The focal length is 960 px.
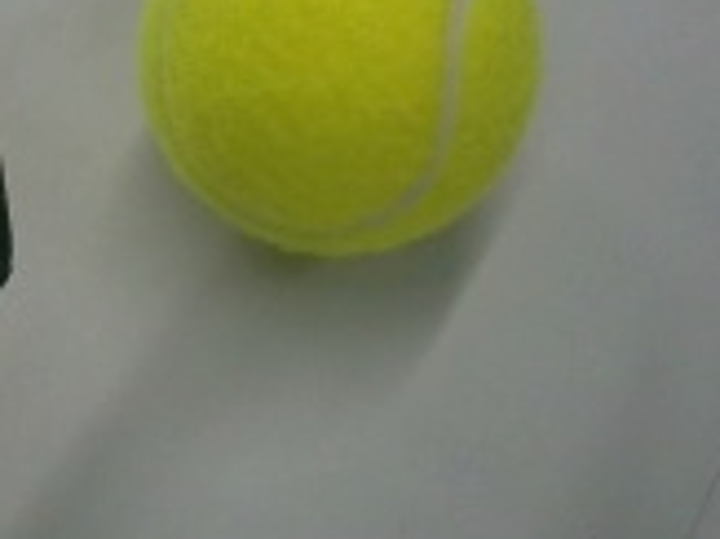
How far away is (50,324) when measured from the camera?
16.6 centimetres

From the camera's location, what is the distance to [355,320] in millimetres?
180

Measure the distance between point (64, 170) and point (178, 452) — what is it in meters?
0.057

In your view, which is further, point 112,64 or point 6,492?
point 112,64

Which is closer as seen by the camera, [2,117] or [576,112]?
[2,117]

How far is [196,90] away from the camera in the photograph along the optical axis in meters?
0.138

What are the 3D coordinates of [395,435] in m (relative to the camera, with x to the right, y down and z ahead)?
(0.006, 0.029, 0.174)

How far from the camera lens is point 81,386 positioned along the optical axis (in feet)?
0.536

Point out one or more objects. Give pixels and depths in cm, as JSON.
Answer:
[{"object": "ball", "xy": [346, 55], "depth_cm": 13.1}]

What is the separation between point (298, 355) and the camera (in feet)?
0.573

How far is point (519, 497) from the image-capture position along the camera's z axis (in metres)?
0.175

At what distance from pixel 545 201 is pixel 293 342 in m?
0.062

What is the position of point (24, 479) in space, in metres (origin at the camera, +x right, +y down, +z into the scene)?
(-0.054, 0.034, 0.156)

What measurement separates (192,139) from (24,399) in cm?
5.4

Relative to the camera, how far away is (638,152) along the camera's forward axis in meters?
0.211

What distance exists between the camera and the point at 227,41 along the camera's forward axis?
13.3 centimetres

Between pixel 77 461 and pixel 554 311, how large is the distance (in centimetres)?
9.3

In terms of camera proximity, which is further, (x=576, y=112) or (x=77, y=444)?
(x=576, y=112)
